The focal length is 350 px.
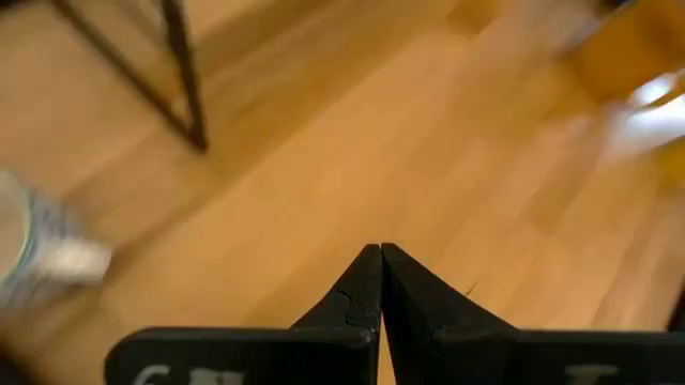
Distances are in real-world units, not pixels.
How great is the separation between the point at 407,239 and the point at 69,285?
28.3cm

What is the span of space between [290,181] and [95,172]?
159 millimetres

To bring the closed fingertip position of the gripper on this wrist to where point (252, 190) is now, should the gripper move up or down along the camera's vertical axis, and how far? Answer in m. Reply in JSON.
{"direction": "up", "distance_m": 0.024}

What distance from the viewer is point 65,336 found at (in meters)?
0.247

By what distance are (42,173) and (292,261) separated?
0.209 m

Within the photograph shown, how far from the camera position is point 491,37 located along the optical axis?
17.96 inches

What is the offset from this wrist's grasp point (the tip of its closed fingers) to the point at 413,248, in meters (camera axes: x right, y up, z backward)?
(0.058, -0.033, -0.237)

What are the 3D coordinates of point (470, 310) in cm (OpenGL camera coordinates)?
(2.3, -2.1, -6.5)

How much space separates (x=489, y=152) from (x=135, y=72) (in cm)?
37.6

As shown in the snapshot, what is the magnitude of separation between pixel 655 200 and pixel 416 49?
1.284 ft

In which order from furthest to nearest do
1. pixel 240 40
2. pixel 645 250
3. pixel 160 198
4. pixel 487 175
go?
pixel 645 250 → pixel 487 175 → pixel 240 40 → pixel 160 198

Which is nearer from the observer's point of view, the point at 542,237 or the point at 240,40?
the point at 240,40

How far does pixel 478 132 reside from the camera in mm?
409

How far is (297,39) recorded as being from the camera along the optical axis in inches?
14.50

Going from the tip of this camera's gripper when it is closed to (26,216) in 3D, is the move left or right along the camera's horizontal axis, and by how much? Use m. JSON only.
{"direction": "left", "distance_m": 0.175}

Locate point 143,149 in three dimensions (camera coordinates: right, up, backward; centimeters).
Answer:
(-17.3, 4.1, -29.5)

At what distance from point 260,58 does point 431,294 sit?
33.8 centimetres

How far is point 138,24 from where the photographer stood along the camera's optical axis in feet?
1.054

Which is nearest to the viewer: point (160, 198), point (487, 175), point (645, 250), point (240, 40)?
point (160, 198)

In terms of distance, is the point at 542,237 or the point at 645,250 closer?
the point at 542,237

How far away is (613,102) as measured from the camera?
0.498m

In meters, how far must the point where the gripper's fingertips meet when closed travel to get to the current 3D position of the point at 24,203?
0.191

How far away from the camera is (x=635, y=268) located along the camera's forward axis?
0.429 m

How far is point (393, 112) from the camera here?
0.380 m

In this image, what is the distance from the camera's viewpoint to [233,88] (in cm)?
33.3

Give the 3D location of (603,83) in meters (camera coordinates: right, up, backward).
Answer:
(0.361, 0.158, -0.481)

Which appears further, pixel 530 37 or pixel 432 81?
pixel 530 37
